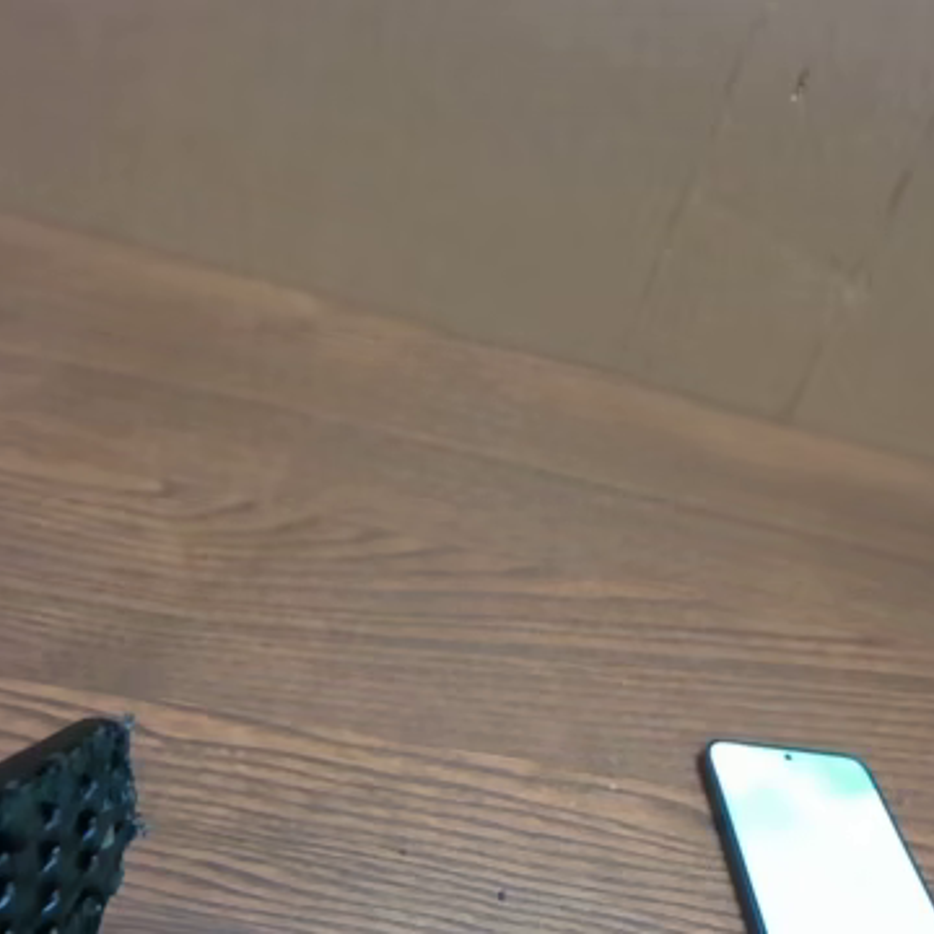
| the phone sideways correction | Right: 102mm. |
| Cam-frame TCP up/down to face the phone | Down. |
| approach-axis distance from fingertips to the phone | 135mm. |
